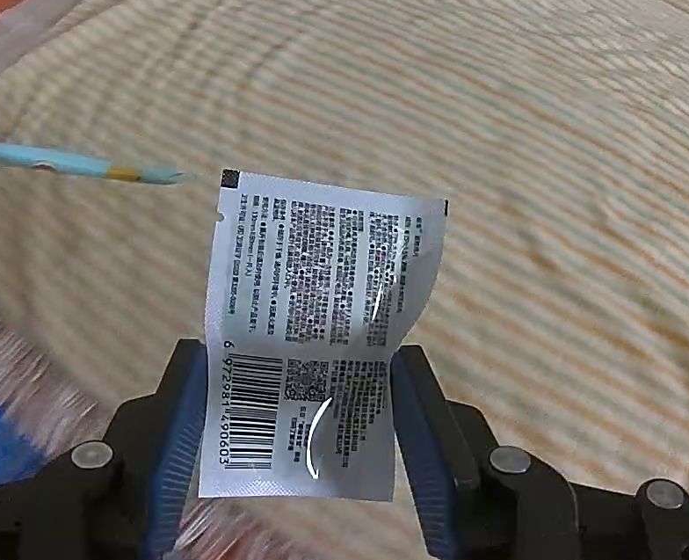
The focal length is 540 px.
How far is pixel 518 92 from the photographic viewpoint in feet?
0.92

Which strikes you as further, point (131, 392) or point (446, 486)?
point (131, 392)

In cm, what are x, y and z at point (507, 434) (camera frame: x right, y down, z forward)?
(6.5, 6.2, 20.3)

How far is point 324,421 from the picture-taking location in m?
0.13

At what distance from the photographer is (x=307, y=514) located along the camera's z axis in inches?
7.36

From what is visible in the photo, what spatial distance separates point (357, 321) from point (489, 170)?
0.15 metres

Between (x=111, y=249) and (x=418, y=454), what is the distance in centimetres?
19.0

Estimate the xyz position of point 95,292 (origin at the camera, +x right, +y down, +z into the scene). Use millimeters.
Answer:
(-111, 8, 225)

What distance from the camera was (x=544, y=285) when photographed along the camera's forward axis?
22.9 centimetres

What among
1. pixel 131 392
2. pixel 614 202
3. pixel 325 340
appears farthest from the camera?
pixel 614 202

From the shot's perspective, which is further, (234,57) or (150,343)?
(234,57)

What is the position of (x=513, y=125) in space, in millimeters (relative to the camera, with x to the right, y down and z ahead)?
(91, -80, 270)

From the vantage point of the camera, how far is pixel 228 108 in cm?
27.1

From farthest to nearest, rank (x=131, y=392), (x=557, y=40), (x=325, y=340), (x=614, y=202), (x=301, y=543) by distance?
(x=557, y=40) → (x=614, y=202) → (x=131, y=392) → (x=301, y=543) → (x=325, y=340)

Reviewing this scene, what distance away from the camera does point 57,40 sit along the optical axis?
28.8cm

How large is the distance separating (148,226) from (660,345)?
243 mm

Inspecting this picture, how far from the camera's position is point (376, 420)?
5.17 inches

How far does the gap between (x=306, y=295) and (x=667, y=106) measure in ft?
0.93

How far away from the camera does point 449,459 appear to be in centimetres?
8.1

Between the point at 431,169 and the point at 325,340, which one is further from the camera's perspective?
the point at 431,169

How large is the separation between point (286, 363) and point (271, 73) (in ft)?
0.68

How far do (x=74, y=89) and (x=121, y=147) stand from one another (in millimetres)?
65

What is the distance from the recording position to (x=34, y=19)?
0.32 meters
